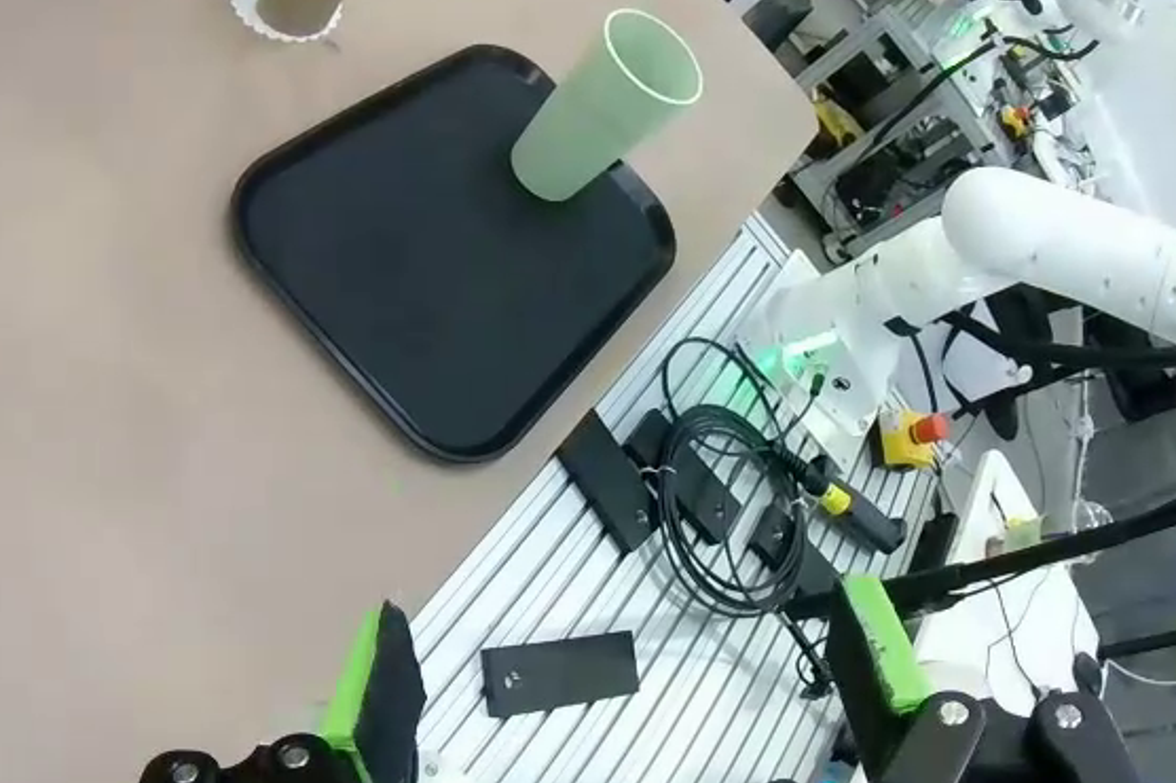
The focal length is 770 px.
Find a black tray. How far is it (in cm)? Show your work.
Location: (462, 295)
Opposite edges: (345, 113), (579, 372)
Size in pixels = √((579 − 345)² + (372 − 113)²) = 349 px
Actual size ≈ 26.6 cm
Distance = focal length × actual size / size in pixels = 770 × 26.6 / 349 = 58.7 cm
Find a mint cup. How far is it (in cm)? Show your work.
Location: (576, 121)
Opposite edges: (564, 83), (642, 140)
Size in pixels = √((642 − 564)² + (140 − 83)²) = 97 px
Actual size ≈ 7.2 cm
Distance = focal length × actual size / size in pixels = 770 × 7.2 / 97 = 57.2 cm
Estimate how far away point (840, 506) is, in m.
0.875
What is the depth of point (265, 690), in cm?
39.1
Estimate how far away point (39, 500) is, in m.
0.355
